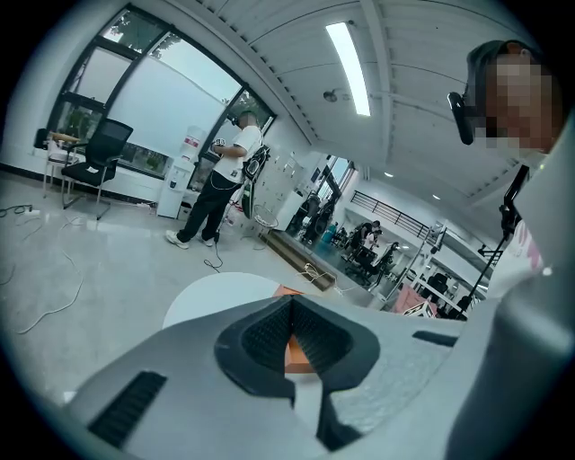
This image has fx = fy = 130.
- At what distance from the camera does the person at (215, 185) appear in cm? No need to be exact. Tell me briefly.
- The person at (215, 185) lies at roughly 127 cm from the camera.
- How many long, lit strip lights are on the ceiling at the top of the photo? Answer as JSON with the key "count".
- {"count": 1}
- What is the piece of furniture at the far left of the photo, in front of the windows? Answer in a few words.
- A black chair
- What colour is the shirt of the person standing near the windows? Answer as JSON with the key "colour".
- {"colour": "white"}
